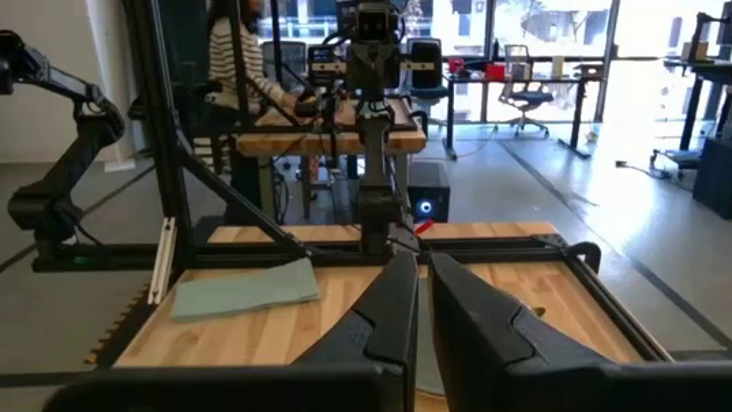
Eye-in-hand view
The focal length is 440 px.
Question: Measure how far the surface at (19, 8) and the surface at (648, 314) are from each other.
(A) 14.7 feet
(B) 9.9 feet
Answer: A

Question: If I'm looking through this camera, how far away is the surface at (241, 296)?
(A) 1.6 feet
(B) 2.4 feet
(C) 0.7 feet
(D) 1.1 feet
Answer: B

Question: Quick check: how far is the surface at (241, 296) from the surface at (514, 205)?
(A) 4.2 feet
(B) 18.9 feet
(C) 8.9 feet
(D) 40.2 feet
Answer: C

Question: dist the surface at (142, 356) to the surface at (23, 362)?
(A) 5.6 feet
(B) 9.4 feet
(C) 3.3 feet
Answer: A

Question: Which sits in front relative to the camera, the surface at (19, 8) or the surface at (720, 257)?
(A) the surface at (720, 257)
(B) the surface at (19, 8)
Answer: A

